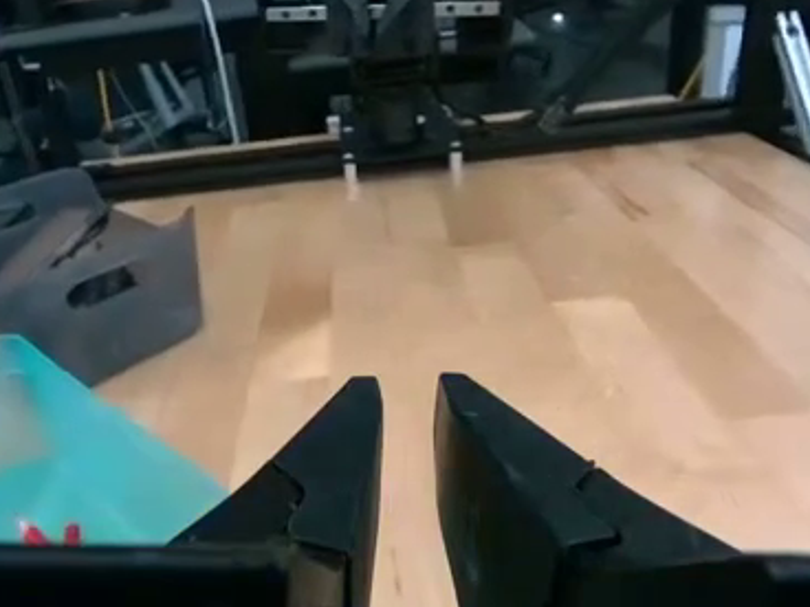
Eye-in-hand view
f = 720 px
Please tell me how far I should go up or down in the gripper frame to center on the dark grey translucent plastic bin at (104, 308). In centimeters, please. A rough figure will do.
Move 10 cm down.
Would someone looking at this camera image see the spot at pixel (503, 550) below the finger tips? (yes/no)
Yes.
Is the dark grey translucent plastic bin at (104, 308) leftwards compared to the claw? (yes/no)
yes
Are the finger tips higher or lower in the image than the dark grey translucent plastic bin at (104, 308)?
The finger tips are lower in the image.
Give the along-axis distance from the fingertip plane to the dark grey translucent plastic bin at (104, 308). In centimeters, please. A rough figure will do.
Around 29 cm to go.
